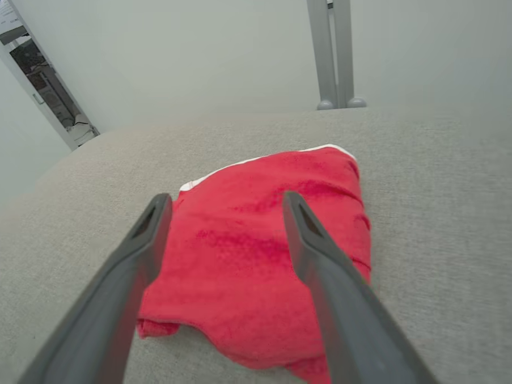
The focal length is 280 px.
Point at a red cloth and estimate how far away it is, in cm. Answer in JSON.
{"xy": [228, 289], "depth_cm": 17.3}
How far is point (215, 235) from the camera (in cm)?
20.3
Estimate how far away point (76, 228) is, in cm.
36.7
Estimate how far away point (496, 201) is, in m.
0.200
